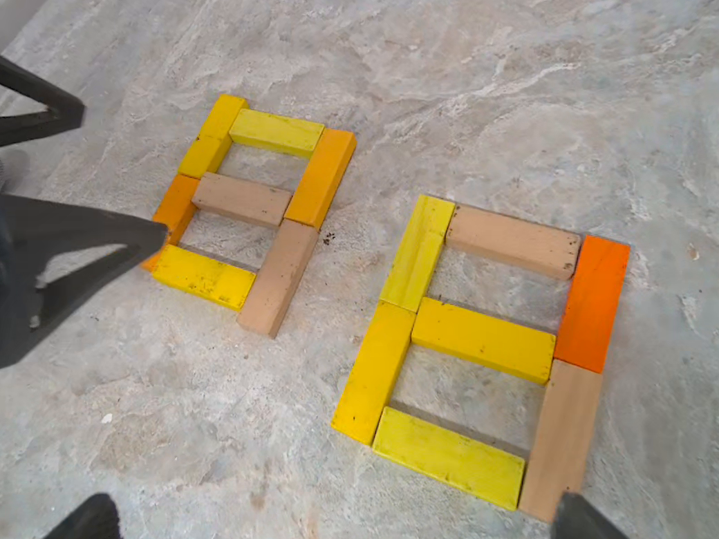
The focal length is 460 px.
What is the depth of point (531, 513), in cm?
27.4
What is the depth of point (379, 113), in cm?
44.4
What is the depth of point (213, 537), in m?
0.317
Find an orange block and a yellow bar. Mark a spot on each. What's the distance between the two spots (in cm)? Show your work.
Orange block: at (603, 256), depth ≈ 32.7 cm
Yellow bar: at (424, 446), depth ≈ 30.1 cm
Difference in the image plane ≈ 17.5 cm
Depth difference = 32.7 - 30.1 = 2.6 cm
Distance = sqrt(difference in the image plane^2 + depth difference^2) = sqrt(17.5^2 + 2.6^2) = 17.7 cm
